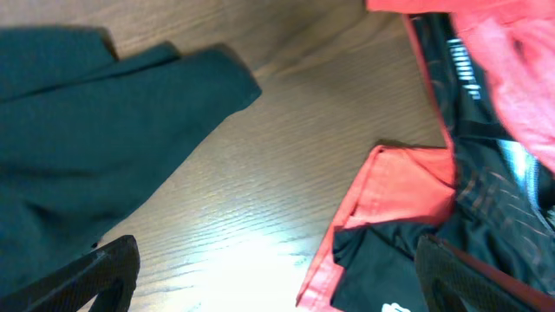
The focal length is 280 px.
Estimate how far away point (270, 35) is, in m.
0.281
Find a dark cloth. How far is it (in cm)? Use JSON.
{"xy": [107, 118], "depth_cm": 28.7}
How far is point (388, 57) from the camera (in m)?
0.276
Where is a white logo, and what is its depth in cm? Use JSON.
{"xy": [463, 63], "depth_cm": 24.6}
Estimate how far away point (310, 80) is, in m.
0.279
